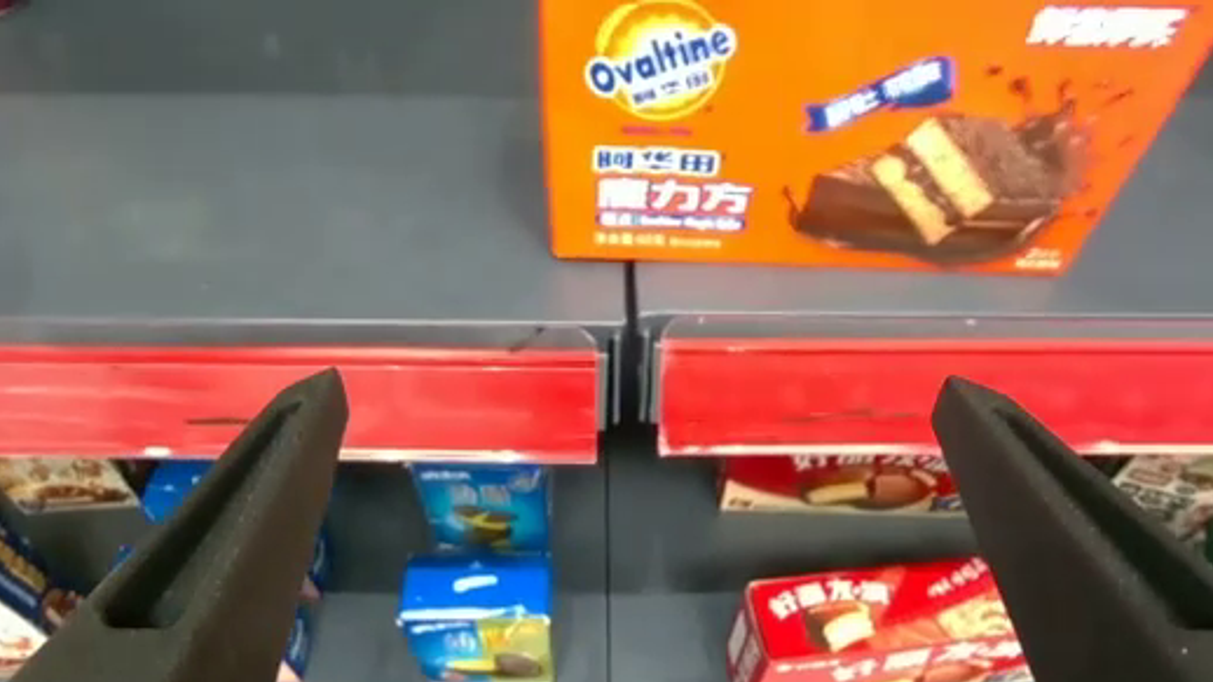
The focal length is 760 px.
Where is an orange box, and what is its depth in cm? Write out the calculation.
Pixel: (853, 130)
Opposite edges: (544, 138), (1155, 138)
Size in the image = 1155 - 544 = 611 px
True size: about 18.7 cm
Distance = focal length * true size / size in the image = 760 * 18.7 / 611 = 23.3 cm
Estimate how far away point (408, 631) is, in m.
0.516
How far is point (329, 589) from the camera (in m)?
0.636
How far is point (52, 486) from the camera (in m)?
0.641
